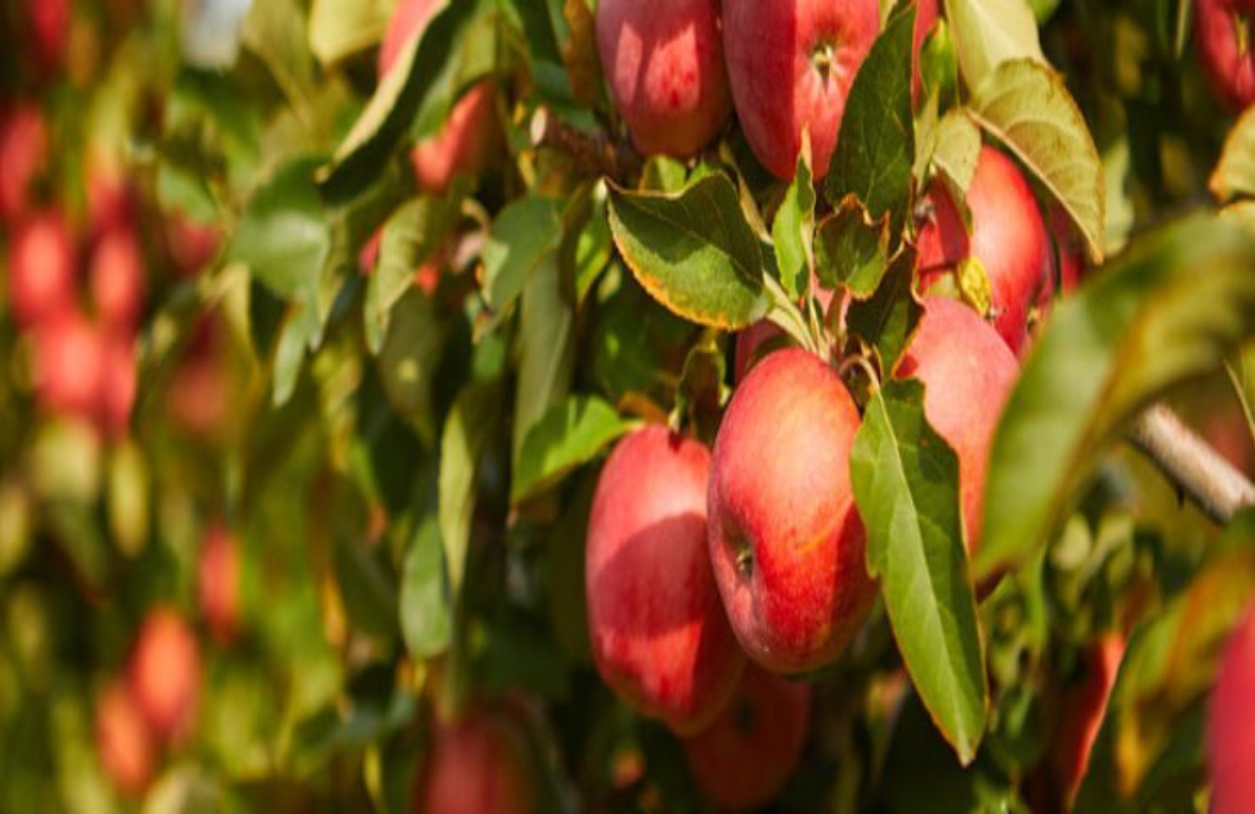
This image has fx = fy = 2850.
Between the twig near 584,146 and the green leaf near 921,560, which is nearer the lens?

The green leaf.

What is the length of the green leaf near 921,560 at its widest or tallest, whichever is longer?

8.5 centimeters.

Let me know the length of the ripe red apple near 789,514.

7.2 centimeters.

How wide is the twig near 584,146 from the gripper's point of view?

0.9 centimeters.

